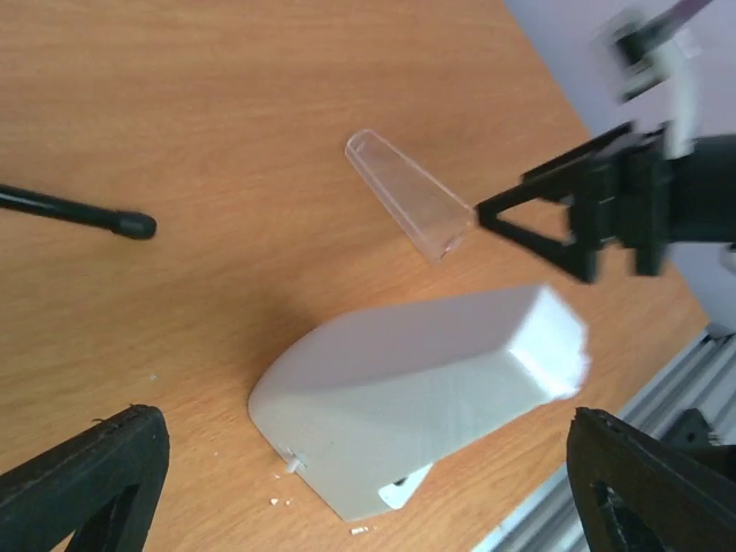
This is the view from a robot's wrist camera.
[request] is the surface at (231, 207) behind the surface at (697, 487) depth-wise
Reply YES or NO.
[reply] YES.
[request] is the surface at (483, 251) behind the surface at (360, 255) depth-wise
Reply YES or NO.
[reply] YES.
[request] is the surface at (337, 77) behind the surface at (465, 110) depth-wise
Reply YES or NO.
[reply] NO.
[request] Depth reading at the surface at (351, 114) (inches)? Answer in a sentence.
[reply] The camera's distance to the surface at (351, 114) comes out to 17.5 inches.
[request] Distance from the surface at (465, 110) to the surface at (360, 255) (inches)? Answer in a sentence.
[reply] distance from the surface at (360, 255) to the surface at (465, 110) is roughly 10.5 inches
